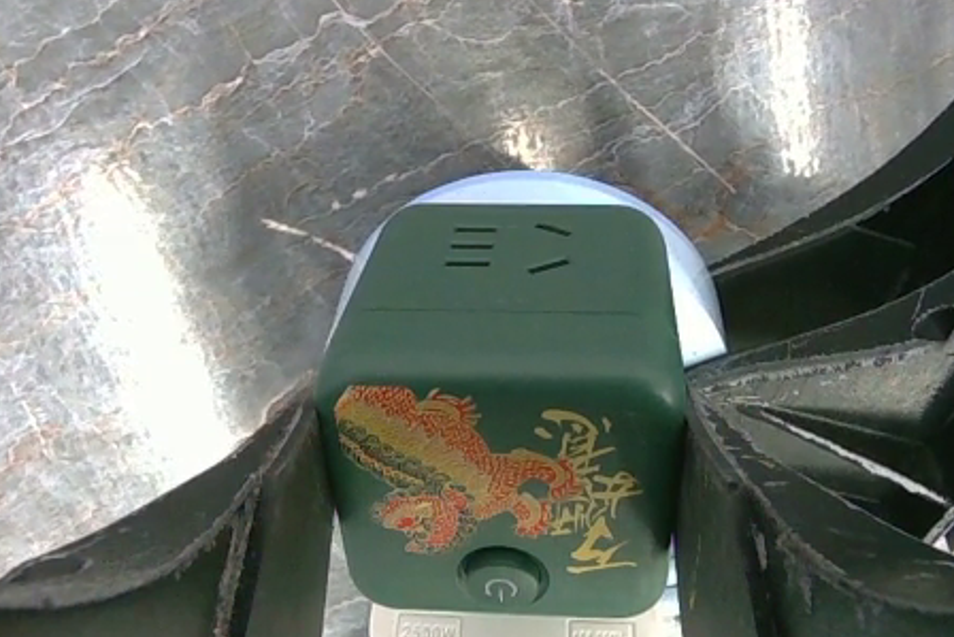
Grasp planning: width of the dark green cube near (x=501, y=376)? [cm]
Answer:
I'd estimate 5.4 centimeters.
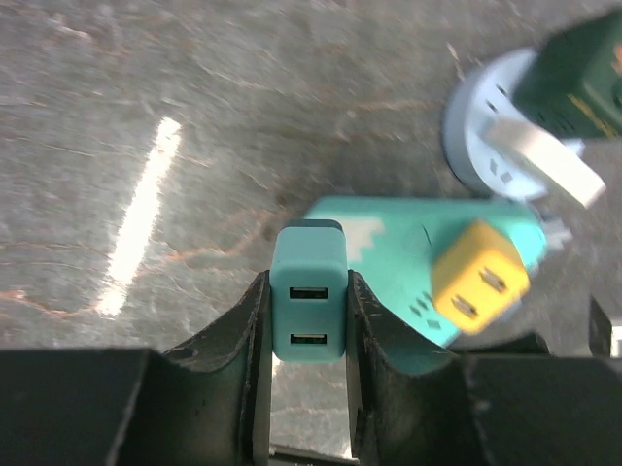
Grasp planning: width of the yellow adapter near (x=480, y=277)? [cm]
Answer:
I'd estimate 4.5 centimeters.
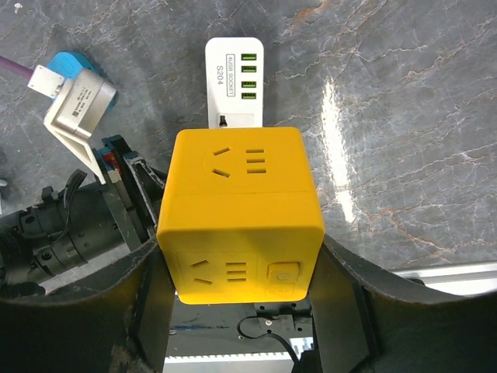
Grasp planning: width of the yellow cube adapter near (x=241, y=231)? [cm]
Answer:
I'd estimate 5.9 centimeters.
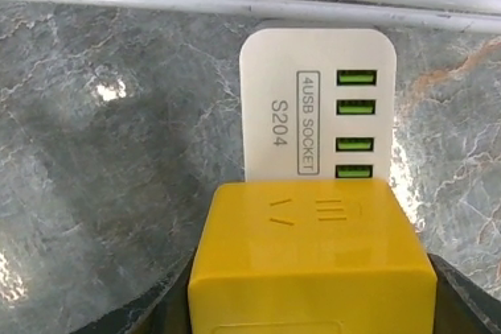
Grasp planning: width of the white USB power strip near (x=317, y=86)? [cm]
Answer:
I'd estimate 4.6 centimeters.
